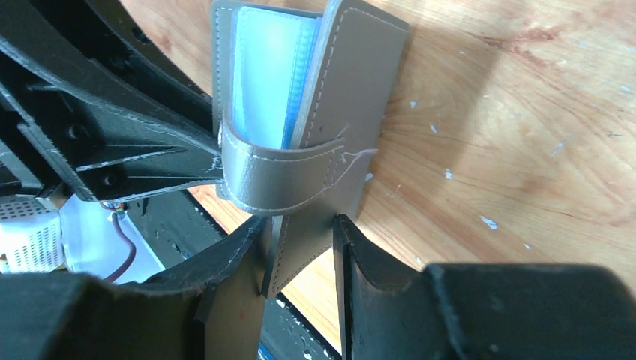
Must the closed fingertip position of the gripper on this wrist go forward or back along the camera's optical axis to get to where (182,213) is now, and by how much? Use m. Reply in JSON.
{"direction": "forward", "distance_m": 0.169}

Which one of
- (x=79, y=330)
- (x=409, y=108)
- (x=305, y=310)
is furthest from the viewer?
(x=305, y=310)

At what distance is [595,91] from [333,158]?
90 millimetres

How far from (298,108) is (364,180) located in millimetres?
72

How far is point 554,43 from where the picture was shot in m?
0.109

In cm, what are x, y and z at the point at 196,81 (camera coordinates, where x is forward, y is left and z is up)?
(25.3, 9.3, 7.7)

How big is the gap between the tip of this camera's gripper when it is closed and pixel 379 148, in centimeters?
5.2

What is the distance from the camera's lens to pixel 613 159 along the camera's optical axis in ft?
0.346

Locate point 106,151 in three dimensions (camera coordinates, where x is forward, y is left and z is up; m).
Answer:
(0.151, 0.099, 0.012)

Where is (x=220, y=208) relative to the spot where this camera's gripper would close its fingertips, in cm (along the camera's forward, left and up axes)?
(12.2, 7.3, -0.7)

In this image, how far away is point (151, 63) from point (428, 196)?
14.4cm

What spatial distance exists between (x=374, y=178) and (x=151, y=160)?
112 mm

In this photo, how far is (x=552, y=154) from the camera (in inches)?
4.55

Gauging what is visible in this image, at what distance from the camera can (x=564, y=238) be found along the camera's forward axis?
0.119m

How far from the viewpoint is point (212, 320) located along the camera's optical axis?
69mm

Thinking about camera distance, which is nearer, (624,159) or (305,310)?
(624,159)

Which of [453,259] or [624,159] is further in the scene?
[453,259]

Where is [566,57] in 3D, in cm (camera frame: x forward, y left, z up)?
(10.7, -8.5, 4.1)

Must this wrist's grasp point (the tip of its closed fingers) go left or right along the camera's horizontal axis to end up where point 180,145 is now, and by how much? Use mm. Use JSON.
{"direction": "left", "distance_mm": 58}

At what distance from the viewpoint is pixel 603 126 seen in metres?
0.105

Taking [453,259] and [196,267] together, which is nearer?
[196,267]

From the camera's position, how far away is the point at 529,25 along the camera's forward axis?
0.366 feet

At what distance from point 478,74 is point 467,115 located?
0.016 metres

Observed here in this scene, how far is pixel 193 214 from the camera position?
0.306 m

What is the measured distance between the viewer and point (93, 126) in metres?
0.145

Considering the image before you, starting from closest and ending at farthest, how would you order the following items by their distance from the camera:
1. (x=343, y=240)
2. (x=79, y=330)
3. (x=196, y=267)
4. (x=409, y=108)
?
(x=79, y=330), (x=196, y=267), (x=343, y=240), (x=409, y=108)

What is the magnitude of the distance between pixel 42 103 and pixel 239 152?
93 mm
